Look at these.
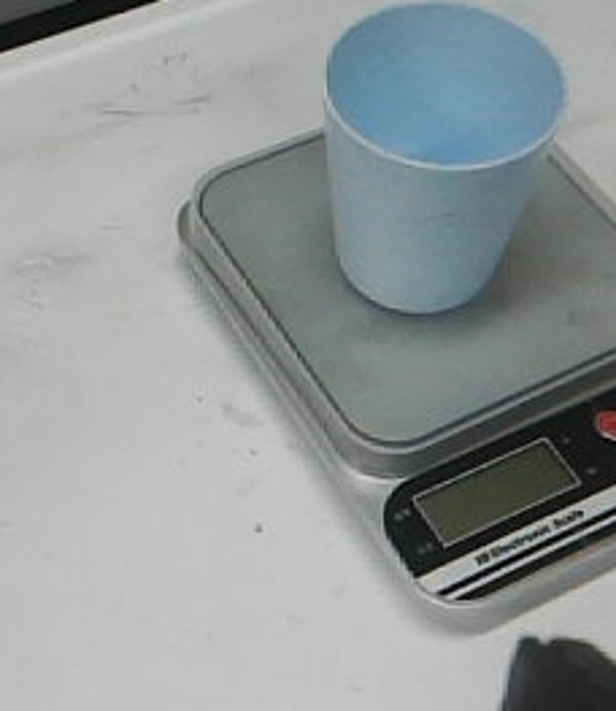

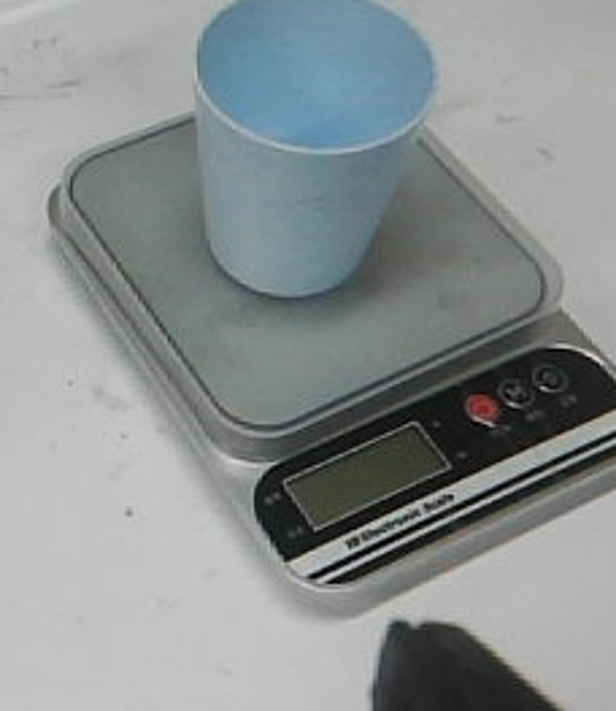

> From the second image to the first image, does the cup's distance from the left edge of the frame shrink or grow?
grow
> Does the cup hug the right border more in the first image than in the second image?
yes
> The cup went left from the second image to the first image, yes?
no
